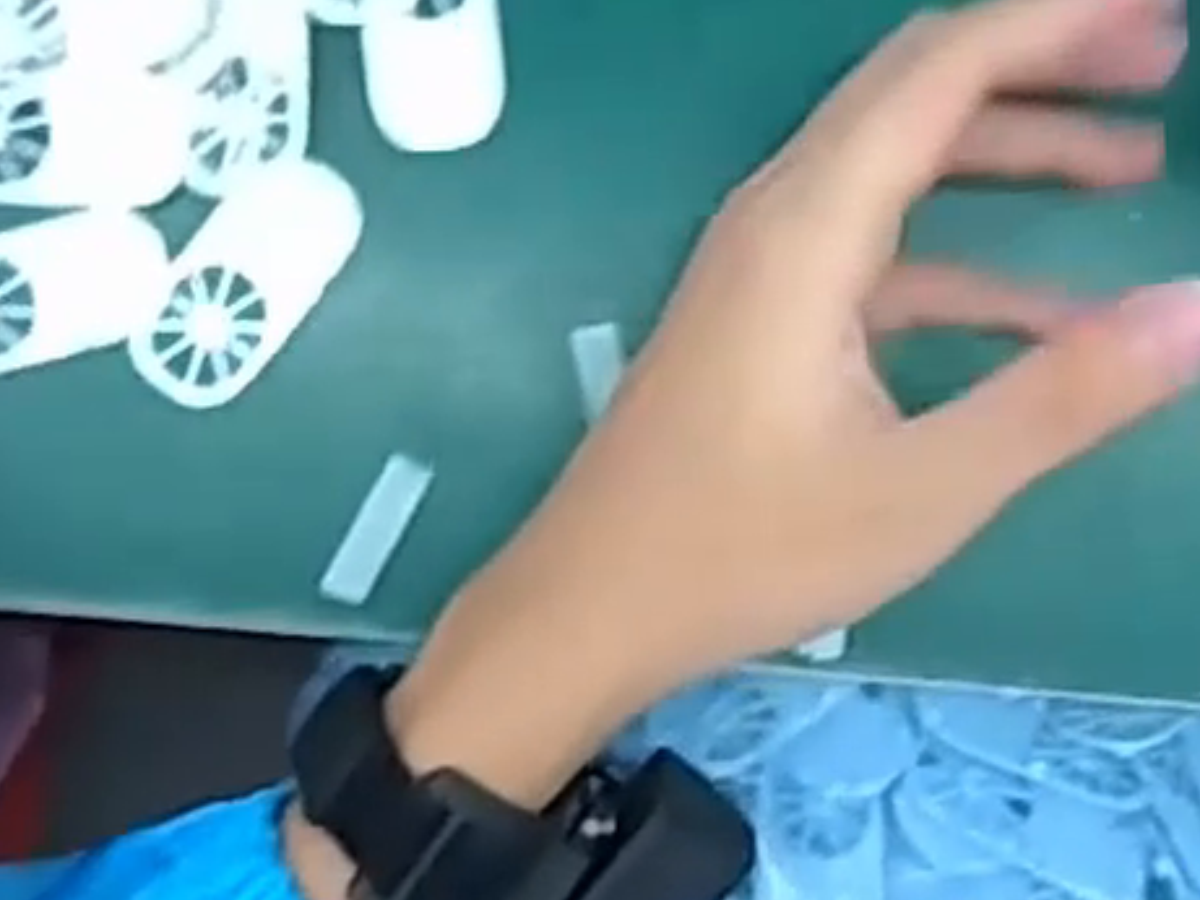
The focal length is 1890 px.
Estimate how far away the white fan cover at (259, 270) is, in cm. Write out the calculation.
Opposite edges: (330, 167), (159, 396)
Real size ≈ 6.2 cm
Apparent size = √((330 - 159)² + (396 - 167)²) = 286 px
Distance from the camera = focal length × real size / apparent size = 1890 × 6.2 / 286 = 41.0 cm
